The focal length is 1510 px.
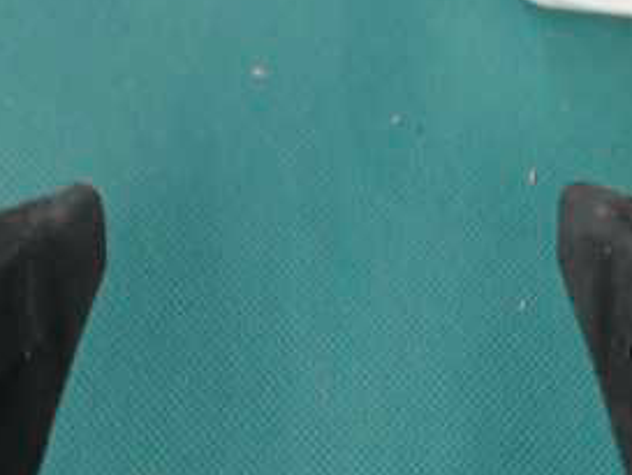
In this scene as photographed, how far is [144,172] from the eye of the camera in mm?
289

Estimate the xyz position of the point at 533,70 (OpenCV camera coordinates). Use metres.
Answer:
(0.046, -0.035, 0.314)

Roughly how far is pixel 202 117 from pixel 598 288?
163mm

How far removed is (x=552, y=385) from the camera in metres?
0.284

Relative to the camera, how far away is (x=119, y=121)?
293mm

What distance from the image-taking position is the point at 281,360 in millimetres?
277

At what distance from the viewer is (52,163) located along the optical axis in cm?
28.6

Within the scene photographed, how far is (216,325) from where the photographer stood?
10.94 inches

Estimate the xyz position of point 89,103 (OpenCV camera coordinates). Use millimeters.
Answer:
(-44, -26, 293)

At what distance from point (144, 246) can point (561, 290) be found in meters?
0.081

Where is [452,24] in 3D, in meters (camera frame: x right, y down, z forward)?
(0.029, -0.045, 0.316)

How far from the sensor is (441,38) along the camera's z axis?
314 millimetres

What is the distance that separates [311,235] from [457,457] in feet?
0.165

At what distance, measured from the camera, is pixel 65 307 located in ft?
0.468

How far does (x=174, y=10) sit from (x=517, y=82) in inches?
2.85

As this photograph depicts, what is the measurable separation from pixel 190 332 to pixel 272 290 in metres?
0.018

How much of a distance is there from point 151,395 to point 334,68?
0.079 metres

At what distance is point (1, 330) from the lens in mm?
124
